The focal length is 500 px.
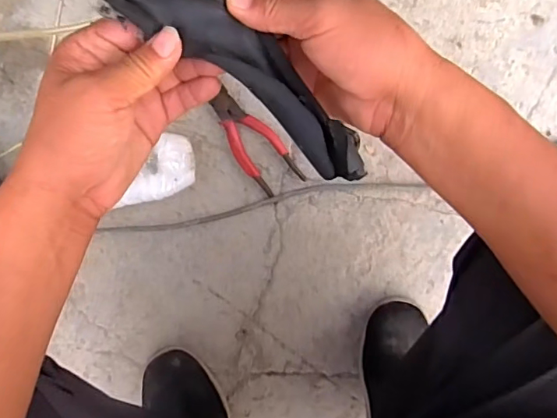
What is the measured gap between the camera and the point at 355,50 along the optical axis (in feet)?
0.897

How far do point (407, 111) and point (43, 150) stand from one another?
0.687 feet

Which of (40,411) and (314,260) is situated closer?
(40,411)

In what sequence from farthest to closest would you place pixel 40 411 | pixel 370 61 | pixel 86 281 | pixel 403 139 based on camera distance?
pixel 86 281 → pixel 40 411 → pixel 403 139 → pixel 370 61

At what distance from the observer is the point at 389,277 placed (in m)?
0.699

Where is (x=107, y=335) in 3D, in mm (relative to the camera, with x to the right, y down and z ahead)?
(-227, 163, 684)

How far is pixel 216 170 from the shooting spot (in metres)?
0.650

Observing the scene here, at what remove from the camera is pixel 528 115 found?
2.201ft

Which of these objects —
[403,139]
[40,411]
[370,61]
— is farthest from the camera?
[40,411]

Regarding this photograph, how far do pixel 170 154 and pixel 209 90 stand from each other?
286 millimetres

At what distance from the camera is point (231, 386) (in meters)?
0.714

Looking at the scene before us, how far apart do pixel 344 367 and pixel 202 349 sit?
7.75 inches

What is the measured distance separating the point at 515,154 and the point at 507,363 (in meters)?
0.175

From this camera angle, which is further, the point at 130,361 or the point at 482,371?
the point at 130,361

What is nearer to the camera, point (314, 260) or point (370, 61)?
point (370, 61)

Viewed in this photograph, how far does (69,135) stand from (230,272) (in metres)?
0.431

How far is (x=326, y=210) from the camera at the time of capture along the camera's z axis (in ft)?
2.195

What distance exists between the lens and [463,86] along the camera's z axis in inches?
10.99

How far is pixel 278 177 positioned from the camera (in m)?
0.661

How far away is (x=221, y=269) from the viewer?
2.220ft

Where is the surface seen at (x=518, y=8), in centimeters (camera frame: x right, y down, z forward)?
(31.8, -26.8, 64.2)

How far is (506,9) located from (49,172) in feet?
2.019

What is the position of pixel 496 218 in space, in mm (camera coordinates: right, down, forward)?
(129, 4, 302)
